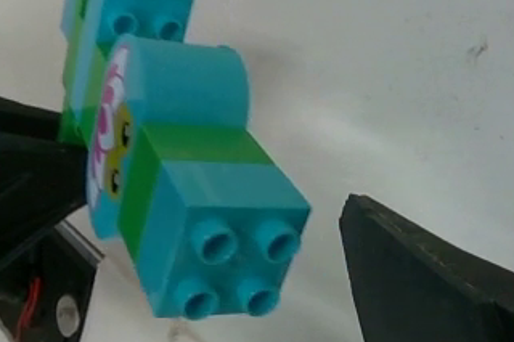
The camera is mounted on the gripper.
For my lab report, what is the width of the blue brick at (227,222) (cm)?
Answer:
3.6 centimetres
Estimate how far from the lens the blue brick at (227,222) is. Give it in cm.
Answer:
13.7 centimetres
